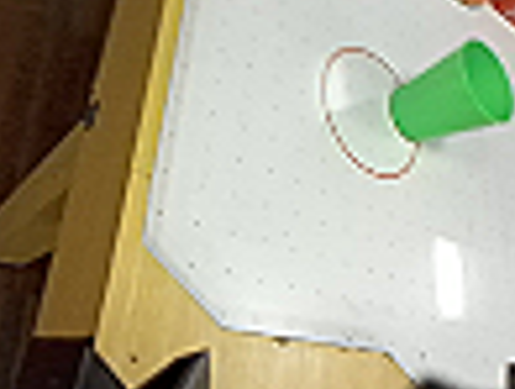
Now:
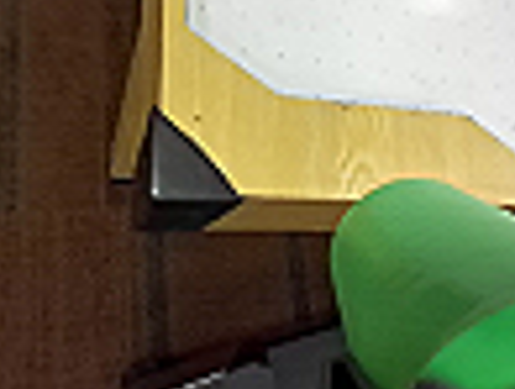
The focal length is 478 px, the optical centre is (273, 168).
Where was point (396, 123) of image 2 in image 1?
[326, 361]
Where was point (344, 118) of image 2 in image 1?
[280, 353]
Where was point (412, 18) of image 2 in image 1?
[350, 237]
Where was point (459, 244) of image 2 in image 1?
out of view
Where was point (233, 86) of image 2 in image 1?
[177, 315]
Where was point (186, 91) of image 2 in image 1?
[126, 324]
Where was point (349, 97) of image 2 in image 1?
[286, 324]
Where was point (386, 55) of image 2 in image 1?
[323, 275]
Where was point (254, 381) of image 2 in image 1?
out of view
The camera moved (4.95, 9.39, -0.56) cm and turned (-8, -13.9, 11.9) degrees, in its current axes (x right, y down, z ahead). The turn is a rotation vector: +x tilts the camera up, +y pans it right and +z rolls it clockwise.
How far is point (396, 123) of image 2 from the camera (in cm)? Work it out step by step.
Same point in image 1: (326, 361)
Lens distortion: small
With the camera's turn undone = (326, 361) rotated by (8, 13.9, -11.9) degrees = (477, 270)
Shift in y = 270 - 123 = 147 px
Pixels from centre = 270 - 168 = 102 px
Depth = (focal length · move down - pixels from centre · move ahead) / shift = (478 · 9.39 - 102 · (-0.56)) / 147 = (4488.42 - (-57.12)) / 147 = 4545.54 / 147 = 30.9 cm
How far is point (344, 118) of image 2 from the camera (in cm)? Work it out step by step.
Same point in image 1: (280, 353)
Lens distortion: small
With the camera's turn undone = (280, 353) rotated by (8, 13.9, -11.9) degrees = (427, 269)
Shift in y = 269 - 118 = 151 px
Pixels from centre = 269 - 168 = 101 px
Depth = (focal length · move down - pixels from centre · move ahead) / shift = (478 · 9.39 - 101 · (-0.56)) / 151 = (4488.42 - (-56.56)) / 151 = 4544.98 / 151 = 30.1 cm
